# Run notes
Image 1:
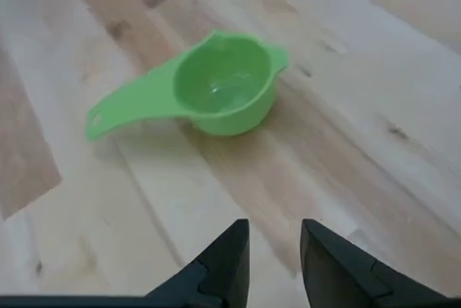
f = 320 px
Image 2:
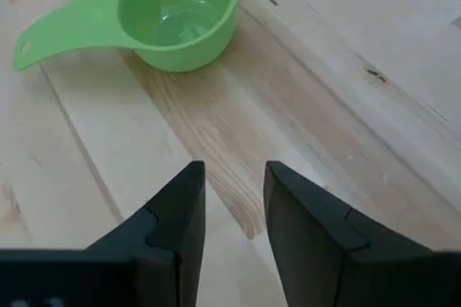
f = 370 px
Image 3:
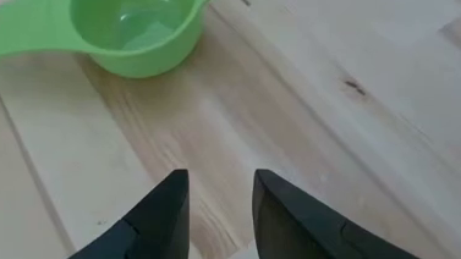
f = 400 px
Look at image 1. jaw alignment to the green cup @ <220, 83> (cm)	left: 2.9 and up: 4.1
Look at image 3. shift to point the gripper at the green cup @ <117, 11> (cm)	left: 4.8 and up: 3.7
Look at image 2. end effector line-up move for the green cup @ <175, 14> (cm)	left: 2.7 and up: 3.6
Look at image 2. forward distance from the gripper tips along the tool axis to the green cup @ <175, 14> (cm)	13.0
